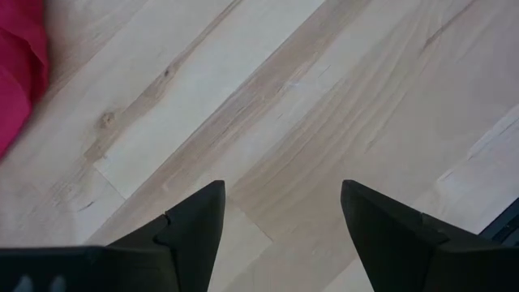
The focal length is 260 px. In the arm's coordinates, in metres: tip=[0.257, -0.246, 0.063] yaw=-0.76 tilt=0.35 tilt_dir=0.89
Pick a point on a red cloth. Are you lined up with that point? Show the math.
Red cloth: pixel (24, 63)
Going straight down, the gripper lands at: (279, 175)
Error right in the picture ≈ -0.171 m
Error up in the picture ≈ 0.077 m
Picture right, in the arm's axes = (cos(yaw), sin(yaw)) = (cos(-0.76), sin(-0.76)) = (0.725, -0.689)
Picture up, in the arm's axes = (-sin(yaw), cos(yaw)) = (0.689, 0.725)
Move = error right · picture right + error up · picture up = -0.171 · (0.725, -0.689) + 0.077 · (0.689, 0.725) = (-0.071, 0.174) m
Target = tip + move = (0.257, -0.246) + (-0.071, 0.174) = (0.186, -0.072) m
Length of the move = √((-0.071)² + 0.174²) = 0.188 m
Lined up (within 0.02 m)? 0.188 ≥ 0.02, so no
